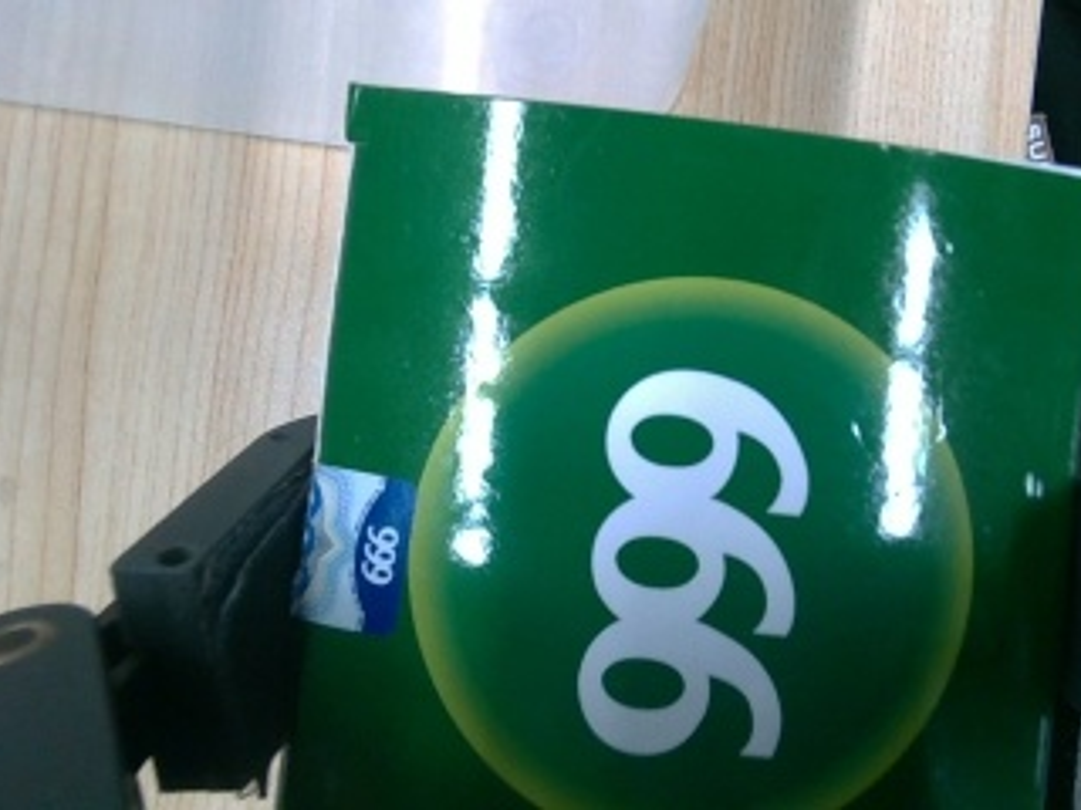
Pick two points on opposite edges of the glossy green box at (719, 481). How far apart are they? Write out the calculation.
Actual size ≈ 7.5 cm
Opposite edges: (319, 446), (1069, 512)
Size in the image = √((1069 - 319)² + (512 - 446)²) = 753 px
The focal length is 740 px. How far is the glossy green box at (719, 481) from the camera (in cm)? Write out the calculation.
Distance = focal length · actual size / size in the image = 740 · 7.5 / 753 = 7.4 cm
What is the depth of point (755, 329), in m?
0.072
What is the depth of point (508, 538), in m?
0.073
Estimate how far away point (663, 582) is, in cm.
7.2
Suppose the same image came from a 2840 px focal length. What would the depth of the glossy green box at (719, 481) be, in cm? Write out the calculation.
Distance = focal length · actual size / size in the image = 2840 · 7.5 / 753 = 28.3 cm
